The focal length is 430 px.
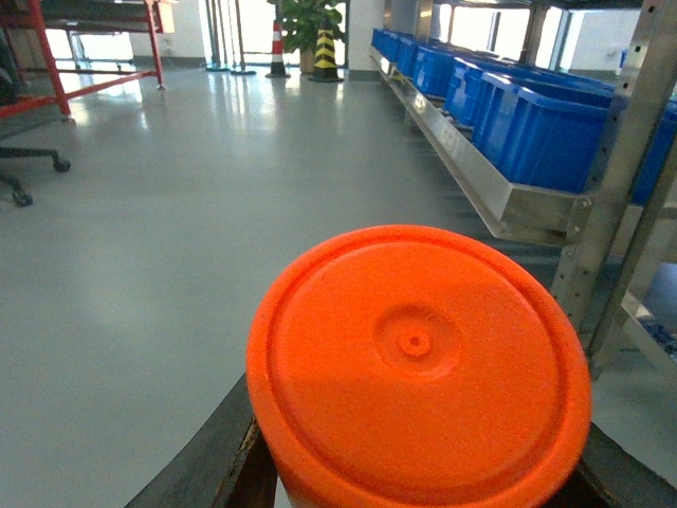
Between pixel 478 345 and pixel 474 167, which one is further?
pixel 474 167

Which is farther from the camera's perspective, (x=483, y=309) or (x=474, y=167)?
(x=474, y=167)

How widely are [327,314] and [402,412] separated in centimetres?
1.8

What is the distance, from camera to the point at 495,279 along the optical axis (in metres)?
0.068

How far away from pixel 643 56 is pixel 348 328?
2.521ft

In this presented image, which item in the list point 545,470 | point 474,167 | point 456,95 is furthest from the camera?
point 456,95

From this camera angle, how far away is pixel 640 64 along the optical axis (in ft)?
2.046

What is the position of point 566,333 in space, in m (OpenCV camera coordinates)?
(0.034, 0.011, 0.066)

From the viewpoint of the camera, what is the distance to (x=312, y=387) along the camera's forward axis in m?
0.063

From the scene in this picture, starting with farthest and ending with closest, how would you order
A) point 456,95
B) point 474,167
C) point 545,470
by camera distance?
point 456,95 → point 474,167 → point 545,470

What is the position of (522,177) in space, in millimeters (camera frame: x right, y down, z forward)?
(340, -166, 818)

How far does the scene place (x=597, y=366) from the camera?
2.852ft

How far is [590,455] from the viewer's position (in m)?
0.065

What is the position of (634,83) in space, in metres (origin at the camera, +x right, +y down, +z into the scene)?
(0.436, -0.272, 0.636)

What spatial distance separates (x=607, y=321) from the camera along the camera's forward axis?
82.6cm

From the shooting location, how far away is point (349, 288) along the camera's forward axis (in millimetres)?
67

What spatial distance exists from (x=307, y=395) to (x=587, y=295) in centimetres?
90.3

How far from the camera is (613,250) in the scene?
2.761ft

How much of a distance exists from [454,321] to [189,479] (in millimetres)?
45

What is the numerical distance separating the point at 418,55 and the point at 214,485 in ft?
6.316

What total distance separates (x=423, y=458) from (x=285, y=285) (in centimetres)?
3.3

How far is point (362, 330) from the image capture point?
0.065m

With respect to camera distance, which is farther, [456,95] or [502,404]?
[456,95]
